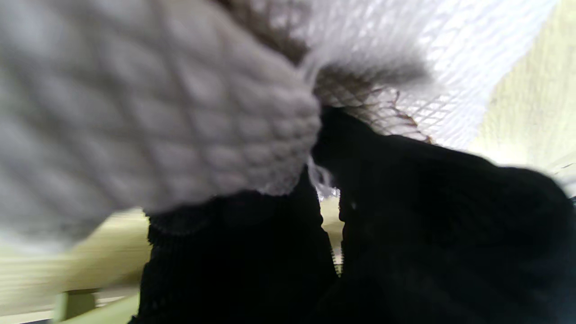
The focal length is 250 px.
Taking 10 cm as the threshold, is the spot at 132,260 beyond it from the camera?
Yes
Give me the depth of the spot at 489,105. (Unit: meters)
~0.119 m
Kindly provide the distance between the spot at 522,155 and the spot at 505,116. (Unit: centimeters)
~10.6 cm
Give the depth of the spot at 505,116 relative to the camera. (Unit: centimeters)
~13.1 cm
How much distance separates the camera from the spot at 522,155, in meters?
~0.201 m
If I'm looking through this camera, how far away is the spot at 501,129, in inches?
~5.7 in
